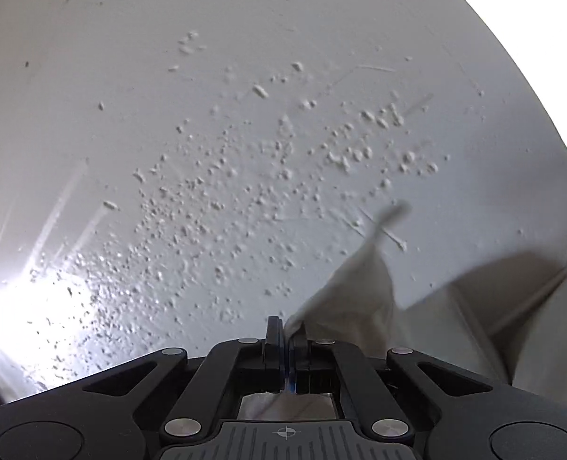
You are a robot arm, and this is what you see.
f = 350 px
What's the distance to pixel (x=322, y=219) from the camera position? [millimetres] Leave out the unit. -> 611
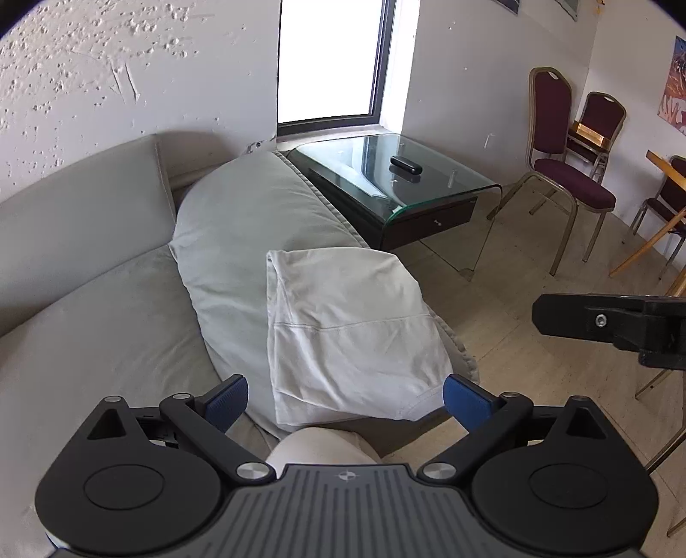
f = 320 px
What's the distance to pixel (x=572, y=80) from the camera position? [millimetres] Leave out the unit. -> 1542
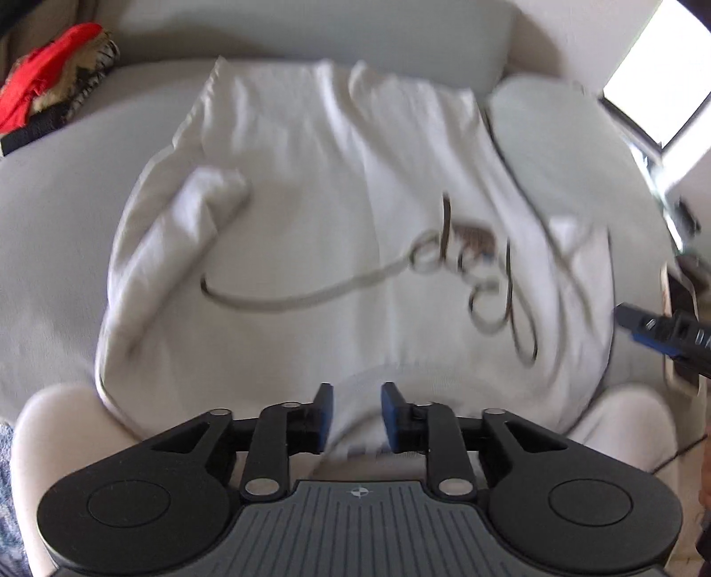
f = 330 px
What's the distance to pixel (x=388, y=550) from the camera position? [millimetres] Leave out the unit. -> 42
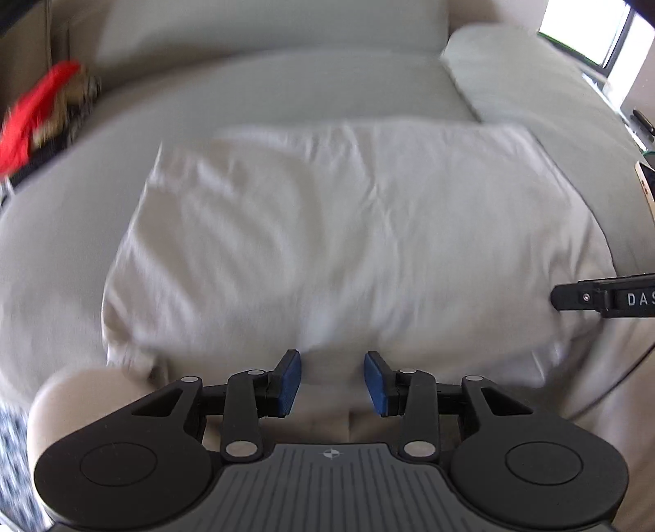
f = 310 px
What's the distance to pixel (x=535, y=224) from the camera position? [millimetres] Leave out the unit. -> 208
